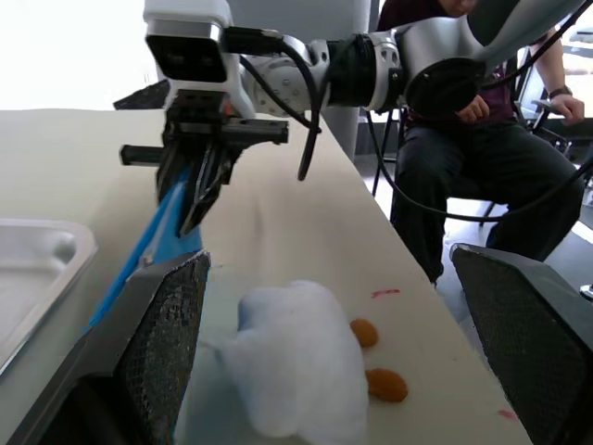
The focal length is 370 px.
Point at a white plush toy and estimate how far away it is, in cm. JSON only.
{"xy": [293, 359], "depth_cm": 15.5}
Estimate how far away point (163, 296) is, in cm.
7.1
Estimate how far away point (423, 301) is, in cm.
25.2
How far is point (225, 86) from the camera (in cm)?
23.2
